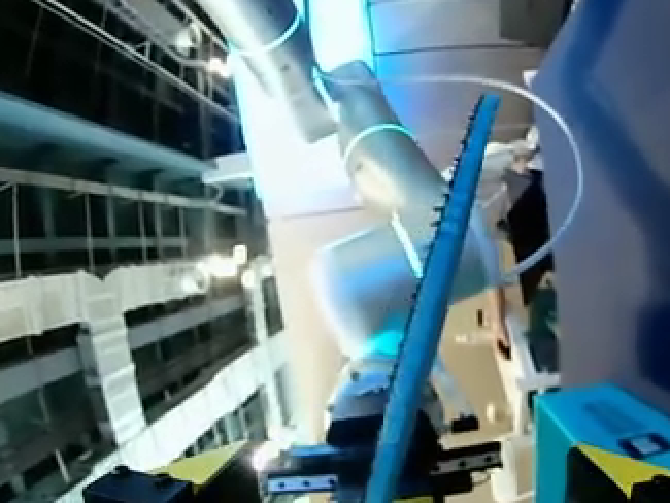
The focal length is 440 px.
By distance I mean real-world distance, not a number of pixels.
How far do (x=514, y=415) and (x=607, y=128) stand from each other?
1511 mm

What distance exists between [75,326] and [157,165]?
228.6cm

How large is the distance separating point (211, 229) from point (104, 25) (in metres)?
3.56

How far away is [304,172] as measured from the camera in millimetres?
2095

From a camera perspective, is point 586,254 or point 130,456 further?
point 130,456

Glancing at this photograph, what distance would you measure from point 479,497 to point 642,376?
7.205ft

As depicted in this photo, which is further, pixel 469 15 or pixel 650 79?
pixel 469 15

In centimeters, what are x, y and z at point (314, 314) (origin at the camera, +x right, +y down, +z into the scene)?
(-12.2, 35.8, 249.4)

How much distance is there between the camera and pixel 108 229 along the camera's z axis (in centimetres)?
493.0

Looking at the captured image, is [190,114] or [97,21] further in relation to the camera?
[190,114]

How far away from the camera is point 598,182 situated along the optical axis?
605 mm

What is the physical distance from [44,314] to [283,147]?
3176 mm

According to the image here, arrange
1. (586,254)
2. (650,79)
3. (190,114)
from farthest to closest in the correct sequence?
1. (190,114)
2. (586,254)
3. (650,79)

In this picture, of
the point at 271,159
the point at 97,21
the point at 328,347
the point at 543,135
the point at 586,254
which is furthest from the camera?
the point at 97,21

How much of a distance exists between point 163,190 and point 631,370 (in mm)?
6152

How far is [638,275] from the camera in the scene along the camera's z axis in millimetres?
494

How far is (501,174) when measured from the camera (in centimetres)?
163.8

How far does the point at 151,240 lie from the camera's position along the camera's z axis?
5586mm

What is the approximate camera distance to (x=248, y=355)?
6.43 m

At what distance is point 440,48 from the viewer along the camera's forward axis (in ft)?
6.69

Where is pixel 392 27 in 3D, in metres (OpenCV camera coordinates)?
(0.251, -1.154, 2.023)

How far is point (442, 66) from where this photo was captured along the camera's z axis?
206.8 cm

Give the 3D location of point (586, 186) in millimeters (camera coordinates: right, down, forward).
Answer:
(432, -122, 665)
